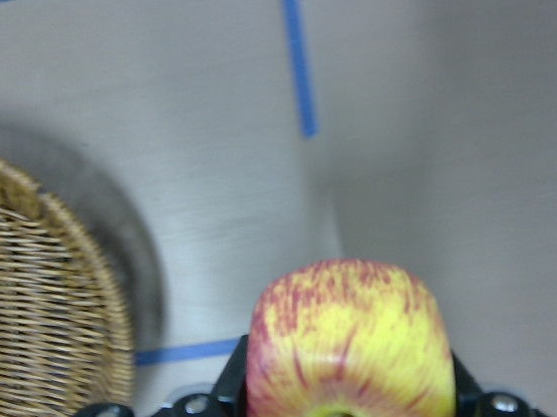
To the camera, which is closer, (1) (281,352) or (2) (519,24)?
(1) (281,352)

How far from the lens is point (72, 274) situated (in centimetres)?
27.4

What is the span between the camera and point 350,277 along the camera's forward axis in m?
0.13

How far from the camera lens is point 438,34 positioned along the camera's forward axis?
0.25m

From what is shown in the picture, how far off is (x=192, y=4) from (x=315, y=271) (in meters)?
0.19

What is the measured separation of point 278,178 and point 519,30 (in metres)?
0.16

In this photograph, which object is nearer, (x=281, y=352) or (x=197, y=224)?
(x=281, y=352)

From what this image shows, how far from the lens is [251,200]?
27.2 centimetres

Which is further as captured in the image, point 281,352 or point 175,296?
point 175,296

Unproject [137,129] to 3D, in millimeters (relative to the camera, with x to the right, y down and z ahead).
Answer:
(-82, -46, 274)

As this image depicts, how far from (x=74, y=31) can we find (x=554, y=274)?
0.31 meters

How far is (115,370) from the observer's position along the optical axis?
0.883 ft

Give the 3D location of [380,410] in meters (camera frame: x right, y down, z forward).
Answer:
(0.026, 0.051, 0.117)

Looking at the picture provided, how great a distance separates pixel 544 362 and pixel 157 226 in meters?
0.24

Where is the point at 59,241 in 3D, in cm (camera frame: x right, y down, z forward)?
(-12.5, 1.9, 27.1)

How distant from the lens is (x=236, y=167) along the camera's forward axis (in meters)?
0.27

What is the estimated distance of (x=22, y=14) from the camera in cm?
27.1

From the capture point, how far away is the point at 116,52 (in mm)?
270

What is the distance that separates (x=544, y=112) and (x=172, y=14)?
216 millimetres

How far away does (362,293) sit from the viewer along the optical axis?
0.416ft

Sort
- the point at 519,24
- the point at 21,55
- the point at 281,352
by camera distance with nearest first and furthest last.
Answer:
the point at 281,352
the point at 519,24
the point at 21,55

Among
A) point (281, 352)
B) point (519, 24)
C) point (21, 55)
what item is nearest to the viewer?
point (281, 352)

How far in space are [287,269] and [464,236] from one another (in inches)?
4.10
